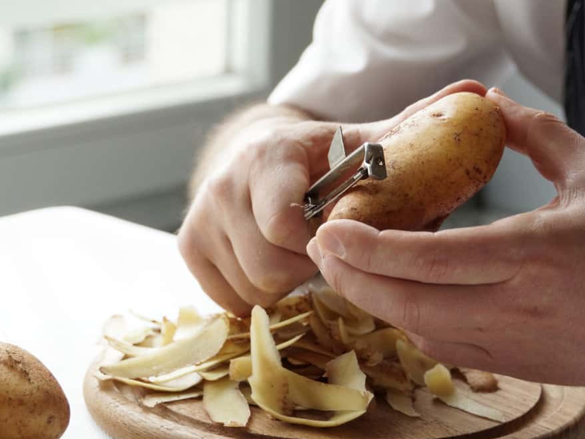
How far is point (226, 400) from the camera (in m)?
1.014
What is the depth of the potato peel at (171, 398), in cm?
103.0
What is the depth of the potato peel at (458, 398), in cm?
104.1
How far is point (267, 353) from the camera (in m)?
1.010
